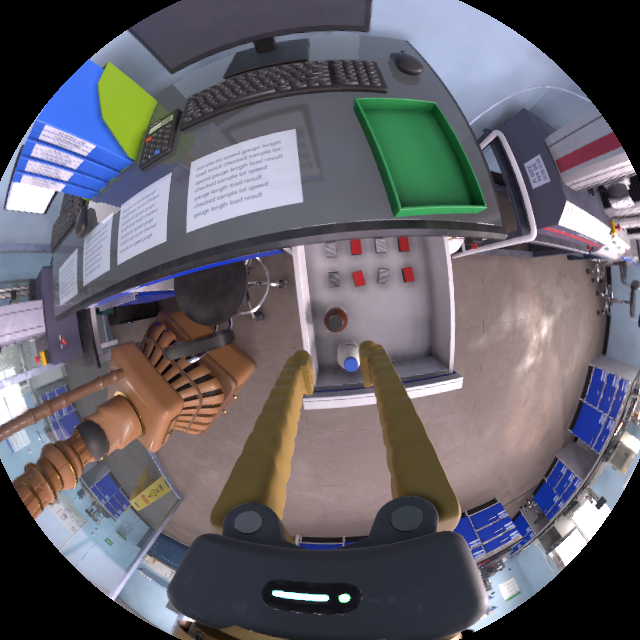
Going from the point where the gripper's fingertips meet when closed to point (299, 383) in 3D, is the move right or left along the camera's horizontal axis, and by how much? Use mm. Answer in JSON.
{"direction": "left", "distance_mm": 36}

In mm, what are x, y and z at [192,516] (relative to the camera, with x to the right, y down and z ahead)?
(-1888, 2910, 1704)

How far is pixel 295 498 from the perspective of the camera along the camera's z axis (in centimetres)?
138.4

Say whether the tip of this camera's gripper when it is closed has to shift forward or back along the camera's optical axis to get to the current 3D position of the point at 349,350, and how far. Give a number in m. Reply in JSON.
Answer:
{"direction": "forward", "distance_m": 0.207}

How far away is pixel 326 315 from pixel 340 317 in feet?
0.116

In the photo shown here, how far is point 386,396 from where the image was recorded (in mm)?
115

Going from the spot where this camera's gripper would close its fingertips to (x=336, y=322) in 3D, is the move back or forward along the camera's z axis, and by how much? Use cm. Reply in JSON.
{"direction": "forward", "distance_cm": 17.1}

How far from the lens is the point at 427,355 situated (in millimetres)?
507

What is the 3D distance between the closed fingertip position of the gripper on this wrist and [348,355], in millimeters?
208

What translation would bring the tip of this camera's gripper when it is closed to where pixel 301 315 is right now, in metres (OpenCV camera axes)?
(-0.055, -0.058, 0.189)

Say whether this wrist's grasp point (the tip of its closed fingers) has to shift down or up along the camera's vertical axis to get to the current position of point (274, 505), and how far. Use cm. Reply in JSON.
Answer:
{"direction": "down", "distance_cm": 2.4}

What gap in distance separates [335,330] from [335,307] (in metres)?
0.068

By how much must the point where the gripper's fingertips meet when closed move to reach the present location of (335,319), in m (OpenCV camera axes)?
(0.011, -0.050, 0.170)

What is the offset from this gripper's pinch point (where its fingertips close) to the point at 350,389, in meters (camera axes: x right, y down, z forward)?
(0.047, 0.099, 0.199)

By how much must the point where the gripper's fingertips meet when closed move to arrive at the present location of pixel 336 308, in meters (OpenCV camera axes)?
(0.016, -0.073, 0.207)

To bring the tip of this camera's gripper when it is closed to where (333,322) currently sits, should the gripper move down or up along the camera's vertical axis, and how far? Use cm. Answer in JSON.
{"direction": "up", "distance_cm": 4.4}

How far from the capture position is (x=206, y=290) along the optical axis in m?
0.664

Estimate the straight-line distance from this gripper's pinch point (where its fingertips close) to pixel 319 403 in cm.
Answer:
22.0

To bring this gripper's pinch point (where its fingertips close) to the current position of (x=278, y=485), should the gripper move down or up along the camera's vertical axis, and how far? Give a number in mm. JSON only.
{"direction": "down", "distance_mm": 23}

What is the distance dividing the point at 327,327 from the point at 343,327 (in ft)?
0.107
